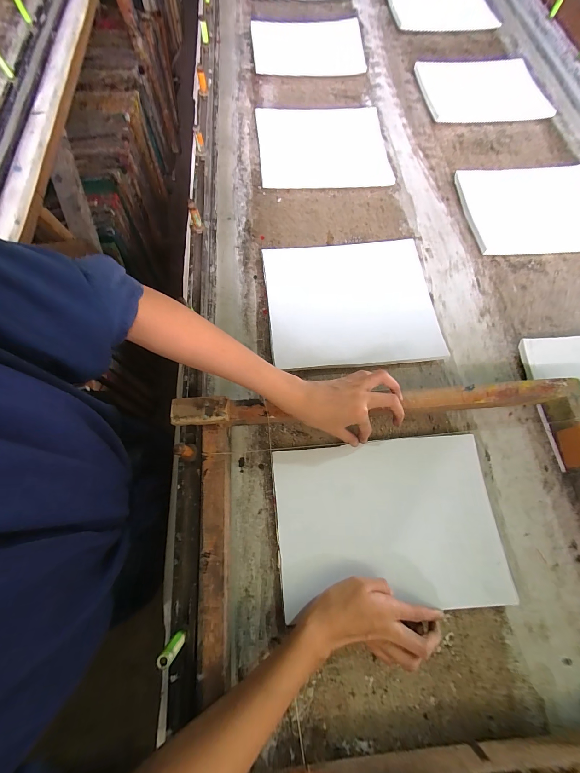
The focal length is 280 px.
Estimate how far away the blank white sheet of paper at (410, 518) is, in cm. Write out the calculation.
Edge pixels: (277, 540), (496, 521)
Physical size ~ 27.8 cm
Apparent size = sqrt((496 - 277)**2 + (540 - 521)**2) = 220 px
Distance from the camera = focal length * physical size / apparent size = 280 * 27.8 / 220 = 35.4 cm
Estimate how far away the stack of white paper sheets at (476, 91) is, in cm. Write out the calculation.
Edge pixels: (415, 64), (555, 114)
Physical size ~ 36.5 cm
Apparent size = sqrt((555 - 415)**2 + (114 - 64)**2) = 149 px
Distance from the camera = focal length * physical size / apparent size = 280 * 36.5 / 149 = 68.6 cm
